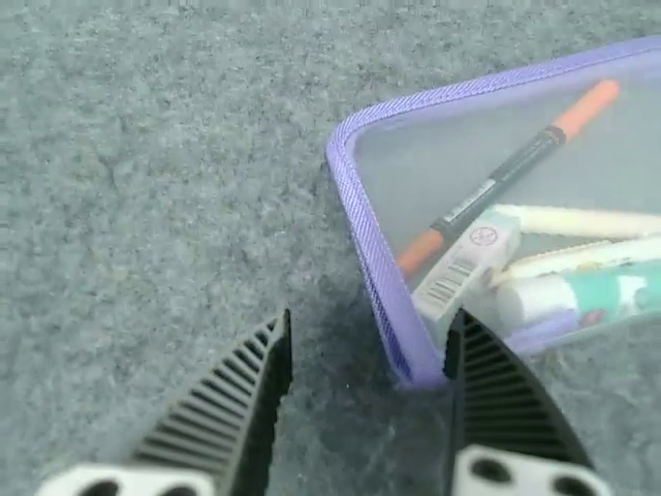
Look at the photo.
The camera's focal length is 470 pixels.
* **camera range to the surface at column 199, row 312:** 18.5 cm
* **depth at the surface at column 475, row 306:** 17.7 cm
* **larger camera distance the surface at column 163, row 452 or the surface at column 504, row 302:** the surface at column 504, row 302
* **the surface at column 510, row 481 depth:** 7.1 cm
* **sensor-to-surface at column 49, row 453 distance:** 16.0 cm
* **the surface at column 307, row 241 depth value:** 19.9 cm
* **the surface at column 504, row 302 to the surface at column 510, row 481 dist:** 11.3 cm
